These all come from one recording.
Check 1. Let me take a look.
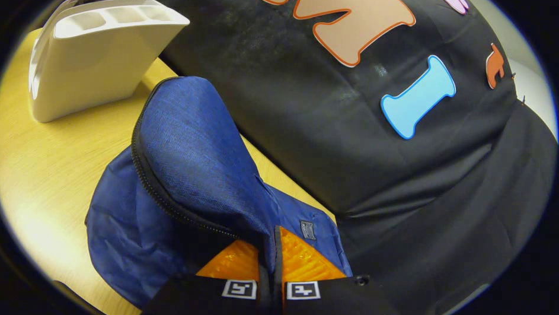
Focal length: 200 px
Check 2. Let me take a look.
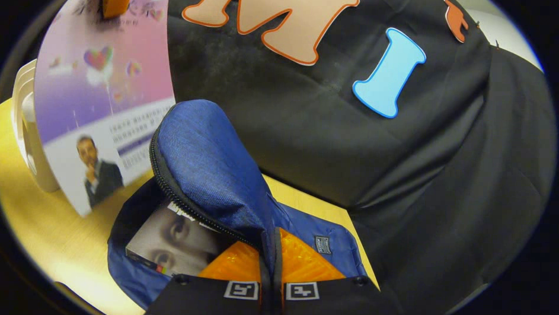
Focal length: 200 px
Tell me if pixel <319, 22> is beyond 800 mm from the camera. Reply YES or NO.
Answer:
NO
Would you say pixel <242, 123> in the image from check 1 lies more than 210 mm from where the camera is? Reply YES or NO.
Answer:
YES
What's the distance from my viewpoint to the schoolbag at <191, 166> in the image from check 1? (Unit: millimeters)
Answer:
Relative to the camera, the schoolbag at <191, 166> in the image from check 1 sits at a depth of 98 mm.
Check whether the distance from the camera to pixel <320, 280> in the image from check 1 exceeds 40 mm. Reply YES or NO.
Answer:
YES
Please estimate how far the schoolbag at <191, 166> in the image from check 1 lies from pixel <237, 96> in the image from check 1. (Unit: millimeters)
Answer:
The schoolbag at <191, 166> in the image from check 1 and pixel <237, 96> in the image from check 1 sit about 414 mm from each other.
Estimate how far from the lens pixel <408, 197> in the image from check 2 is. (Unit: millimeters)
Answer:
The estimated depth of pixel <408, 197> in the image from check 2 from the camera is 640 mm.
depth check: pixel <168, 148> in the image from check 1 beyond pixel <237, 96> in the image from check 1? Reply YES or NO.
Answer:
NO
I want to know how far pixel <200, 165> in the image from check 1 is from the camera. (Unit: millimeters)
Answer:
Pixel <200, 165> in the image from check 1 appears at a camera distance of 103 mm.
